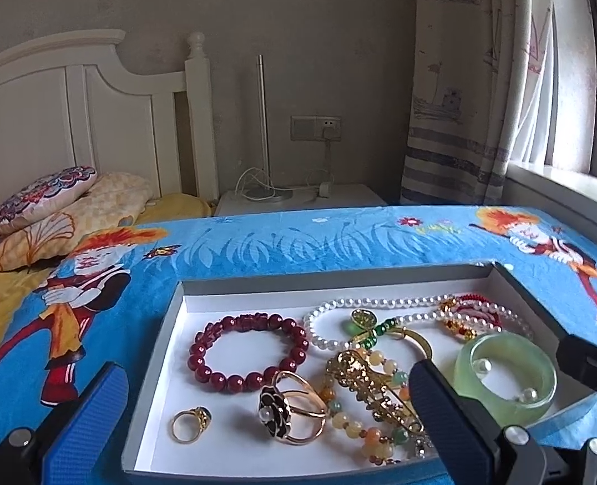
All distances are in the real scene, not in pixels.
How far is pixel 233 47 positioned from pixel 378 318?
1.040 metres

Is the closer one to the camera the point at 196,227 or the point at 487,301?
the point at 487,301

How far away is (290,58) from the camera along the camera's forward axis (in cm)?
102.1

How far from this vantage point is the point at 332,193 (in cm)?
109.1

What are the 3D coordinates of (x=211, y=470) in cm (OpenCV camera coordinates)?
(-4.3, 11.6, 14.3)

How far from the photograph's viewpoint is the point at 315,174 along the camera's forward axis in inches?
46.85

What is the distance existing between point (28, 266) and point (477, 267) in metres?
0.956

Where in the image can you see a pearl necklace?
[381,304]

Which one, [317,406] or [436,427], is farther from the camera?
[317,406]

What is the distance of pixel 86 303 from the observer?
279 millimetres

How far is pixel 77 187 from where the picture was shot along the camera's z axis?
82.0 cm

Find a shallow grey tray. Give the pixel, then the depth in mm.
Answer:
(153, 359), 182 mm

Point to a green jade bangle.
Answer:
(506, 376)

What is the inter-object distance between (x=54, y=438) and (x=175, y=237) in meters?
0.380

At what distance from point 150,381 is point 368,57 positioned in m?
1.179

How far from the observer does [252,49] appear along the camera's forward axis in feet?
3.253

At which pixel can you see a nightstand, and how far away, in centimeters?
[298, 198], 104.9 centimeters

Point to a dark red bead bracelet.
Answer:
(248,351)

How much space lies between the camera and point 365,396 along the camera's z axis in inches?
6.89

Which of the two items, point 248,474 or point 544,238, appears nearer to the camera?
point 248,474

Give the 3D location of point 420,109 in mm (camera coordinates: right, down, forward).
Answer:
(353, -385, 889)

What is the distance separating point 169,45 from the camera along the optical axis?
94.4cm

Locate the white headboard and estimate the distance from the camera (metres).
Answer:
(48, 126), 0.942 metres
